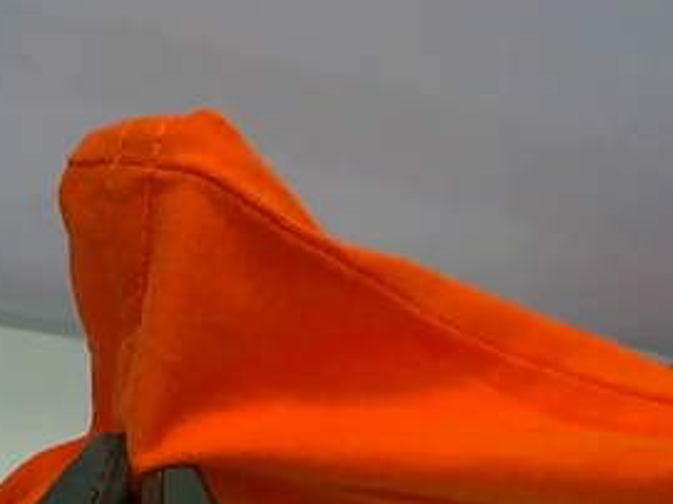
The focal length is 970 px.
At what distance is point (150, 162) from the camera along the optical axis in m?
0.142

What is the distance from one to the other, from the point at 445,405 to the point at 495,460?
0.012 metres

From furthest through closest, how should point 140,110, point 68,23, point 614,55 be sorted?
point 614,55 → point 140,110 → point 68,23

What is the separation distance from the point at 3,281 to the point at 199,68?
261 millimetres

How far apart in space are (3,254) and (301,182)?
0.859 ft

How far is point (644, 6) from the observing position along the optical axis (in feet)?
2.667

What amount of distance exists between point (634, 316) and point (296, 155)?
1.420 ft

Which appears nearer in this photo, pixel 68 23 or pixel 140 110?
pixel 68 23

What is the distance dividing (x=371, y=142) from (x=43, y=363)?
332 mm

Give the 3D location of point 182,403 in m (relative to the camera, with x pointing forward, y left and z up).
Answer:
(0.137, 0.022, -0.022)

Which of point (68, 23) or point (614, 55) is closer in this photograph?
point (68, 23)

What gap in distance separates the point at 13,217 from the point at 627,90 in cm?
51.7

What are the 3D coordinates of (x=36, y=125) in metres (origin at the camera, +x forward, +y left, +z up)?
(0.739, 0.233, 0.099)

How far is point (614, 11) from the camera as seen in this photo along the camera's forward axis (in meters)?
0.809

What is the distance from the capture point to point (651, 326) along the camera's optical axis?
107.0 centimetres

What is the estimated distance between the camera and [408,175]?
862 millimetres

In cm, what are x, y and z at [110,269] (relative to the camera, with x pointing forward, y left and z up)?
(14.3, 3.4, -0.3)

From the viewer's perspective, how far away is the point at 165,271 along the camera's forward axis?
5.45 inches

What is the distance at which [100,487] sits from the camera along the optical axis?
0.369ft

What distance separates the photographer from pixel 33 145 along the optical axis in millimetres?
749

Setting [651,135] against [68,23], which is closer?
[68,23]

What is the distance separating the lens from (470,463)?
0.490 ft

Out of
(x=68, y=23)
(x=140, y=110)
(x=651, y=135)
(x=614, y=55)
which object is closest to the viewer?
(x=68, y=23)
